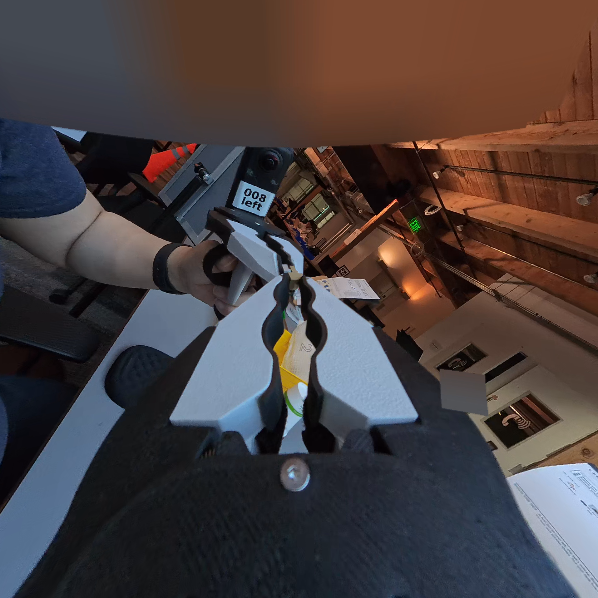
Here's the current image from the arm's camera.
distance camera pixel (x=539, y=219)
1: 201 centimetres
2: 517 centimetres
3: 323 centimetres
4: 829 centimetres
3
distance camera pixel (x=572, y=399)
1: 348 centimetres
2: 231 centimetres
1
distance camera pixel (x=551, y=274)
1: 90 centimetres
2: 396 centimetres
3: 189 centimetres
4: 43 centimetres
2
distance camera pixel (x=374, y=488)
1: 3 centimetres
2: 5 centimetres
2
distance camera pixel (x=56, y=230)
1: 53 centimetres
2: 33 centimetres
2
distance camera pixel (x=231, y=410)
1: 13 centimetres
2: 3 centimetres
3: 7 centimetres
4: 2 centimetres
3
